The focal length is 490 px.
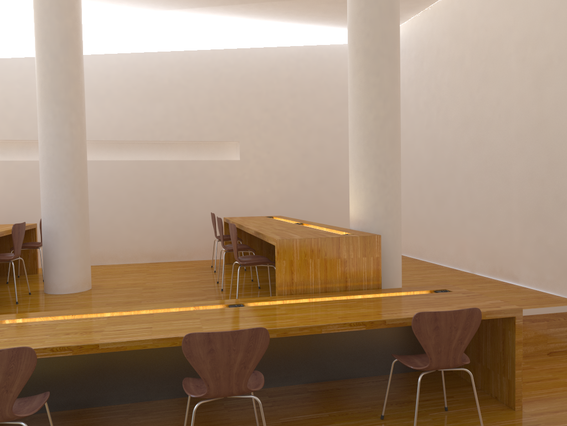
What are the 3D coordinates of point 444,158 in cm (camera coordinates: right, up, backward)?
(193, 65, -586)

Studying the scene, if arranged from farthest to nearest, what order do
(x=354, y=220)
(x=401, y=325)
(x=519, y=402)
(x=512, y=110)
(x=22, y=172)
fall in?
(x=22, y=172) → (x=512, y=110) → (x=354, y=220) → (x=519, y=402) → (x=401, y=325)

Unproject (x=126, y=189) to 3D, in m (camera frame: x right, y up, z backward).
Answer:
(-2.09, 0.31, -6.55)

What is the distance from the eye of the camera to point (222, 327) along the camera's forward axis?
8.35 ft

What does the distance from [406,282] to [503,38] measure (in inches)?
101

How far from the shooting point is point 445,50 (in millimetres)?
5788

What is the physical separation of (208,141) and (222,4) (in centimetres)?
179

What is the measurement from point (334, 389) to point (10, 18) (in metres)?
6.09

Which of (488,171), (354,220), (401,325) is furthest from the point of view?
(488,171)

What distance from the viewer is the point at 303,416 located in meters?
2.85

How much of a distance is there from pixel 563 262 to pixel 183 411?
129 inches

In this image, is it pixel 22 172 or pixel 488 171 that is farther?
pixel 22 172

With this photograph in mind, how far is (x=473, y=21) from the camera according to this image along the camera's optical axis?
17.2 ft

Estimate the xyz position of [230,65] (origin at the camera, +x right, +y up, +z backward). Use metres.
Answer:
(-0.74, 2.04, -6.80)

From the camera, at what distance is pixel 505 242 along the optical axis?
15.9 ft

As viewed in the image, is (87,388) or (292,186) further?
(292,186)

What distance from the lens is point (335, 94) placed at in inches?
282

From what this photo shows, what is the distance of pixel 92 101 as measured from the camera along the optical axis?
6409mm

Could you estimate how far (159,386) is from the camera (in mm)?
3103

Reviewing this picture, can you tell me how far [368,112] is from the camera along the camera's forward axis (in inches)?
154

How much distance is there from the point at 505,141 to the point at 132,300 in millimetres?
3827

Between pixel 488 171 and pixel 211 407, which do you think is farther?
pixel 488 171

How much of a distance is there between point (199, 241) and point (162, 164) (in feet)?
3.78
